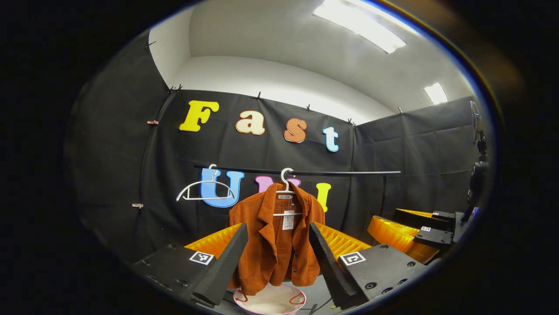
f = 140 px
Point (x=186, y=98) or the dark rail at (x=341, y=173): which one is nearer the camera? the dark rail at (x=341, y=173)
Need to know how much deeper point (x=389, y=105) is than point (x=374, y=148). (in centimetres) 94.8 centimeters
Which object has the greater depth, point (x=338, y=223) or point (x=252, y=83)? point (x=252, y=83)
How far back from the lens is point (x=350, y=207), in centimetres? 100.6 centimeters
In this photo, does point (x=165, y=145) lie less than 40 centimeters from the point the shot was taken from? no
